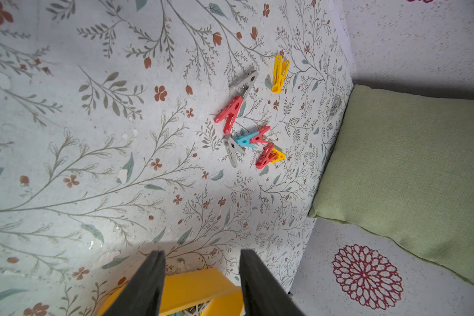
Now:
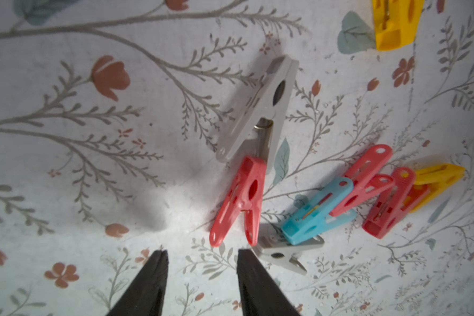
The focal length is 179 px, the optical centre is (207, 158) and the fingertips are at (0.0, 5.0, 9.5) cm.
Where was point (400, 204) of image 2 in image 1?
[268, 156]
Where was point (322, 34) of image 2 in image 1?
[262, 75]
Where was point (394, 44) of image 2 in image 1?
[276, 91]
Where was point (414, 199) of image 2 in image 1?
[271, 157]
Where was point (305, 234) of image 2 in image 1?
[242, 142]
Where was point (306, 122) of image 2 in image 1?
[252, 100]
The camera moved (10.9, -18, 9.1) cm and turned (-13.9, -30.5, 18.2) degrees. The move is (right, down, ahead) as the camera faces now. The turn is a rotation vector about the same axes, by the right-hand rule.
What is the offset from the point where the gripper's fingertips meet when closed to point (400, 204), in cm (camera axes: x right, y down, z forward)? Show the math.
In image 1: (268, 156)
Lens distortion: small
Corrected for the turn = (268, 156) rotated by (13.9, 30.5, -18.2) degrees = (407, 49)
Disparity in y = 49 − 204 = -155 px
Pixels from centre = 49 − 158 = -109 px
Depth = (focal length × move down − pixels from centre × move ahead) ÷ disparity = (179 × (-18) − (-109) × 9.1) ÷ (-155) = (-3222 − (-991.9)) ÷ (-155) = -2230.1 ÷ (-155) = 14.4 cm
Right of the camera ≈ 15.7 cm
Down from the camera ≈ 3.5 cm
From the fingertips = (right, down, depth) − fingertips = (15.7, 3.5, 14.4) − (0.0, 5.0, 9.5) = (15.7, -1.5, 4.9) cm
Between the fingers? no
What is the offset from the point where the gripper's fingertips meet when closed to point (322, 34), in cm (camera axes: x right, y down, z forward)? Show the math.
In image 1: (262, 75)
Lens distortion: small
Corrected for the turn = (262, 75) rotated by (13.9, 30.5, -18.2) degrees = (367, -80)
Disparity in y = -80 − 34 = -114 px
Pixels from centre = -80 − 158 = -238 px
Depth = (focal length × move down − pixels from centre × move ahead) ÷ disparity = (179 × (-18) − (-238) × 9.1) ÷ (-114) = (-3222 − (-2165.8)) ÷ (-114) = -1056.2 ÷ (-114) = 9.3 cm
Right of the camera ≈ 6.1 cm
Down from the camera ≈ -6.1 cm
From the fingertips = (right, down, depth) − fingertips = (6.1, -6.1, 9.3) − (0.0, 5.0, 9.5) = (6.1, -11.1, -0.2) cm
Between the fingers? no
